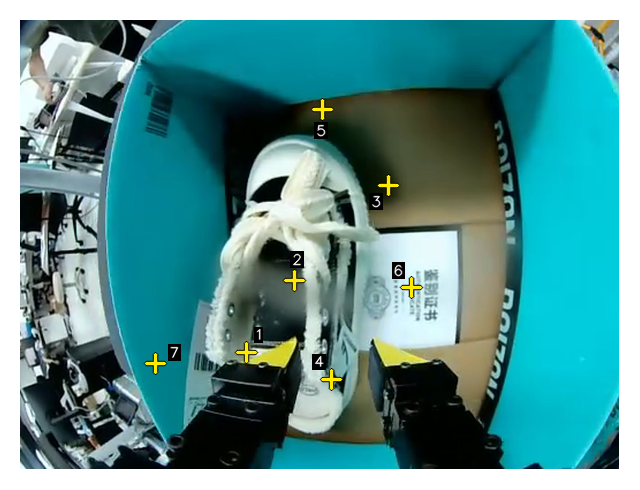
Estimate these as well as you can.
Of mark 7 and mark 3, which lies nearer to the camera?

mark 7

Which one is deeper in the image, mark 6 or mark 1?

mark 6

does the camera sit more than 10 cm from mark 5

yes

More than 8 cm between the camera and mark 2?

yes

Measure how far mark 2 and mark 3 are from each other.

about 12.0 cm

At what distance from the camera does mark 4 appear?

about 14.6 cm

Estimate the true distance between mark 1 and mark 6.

about 14.7 cm

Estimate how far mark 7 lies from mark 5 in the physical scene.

about 26.1 cm

